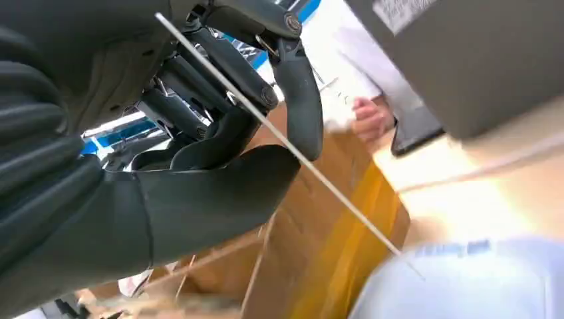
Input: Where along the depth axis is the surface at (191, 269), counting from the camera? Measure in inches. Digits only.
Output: 7.7
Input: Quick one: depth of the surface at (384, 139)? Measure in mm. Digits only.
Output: 423
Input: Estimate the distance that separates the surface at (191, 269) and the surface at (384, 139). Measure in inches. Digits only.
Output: 12.9
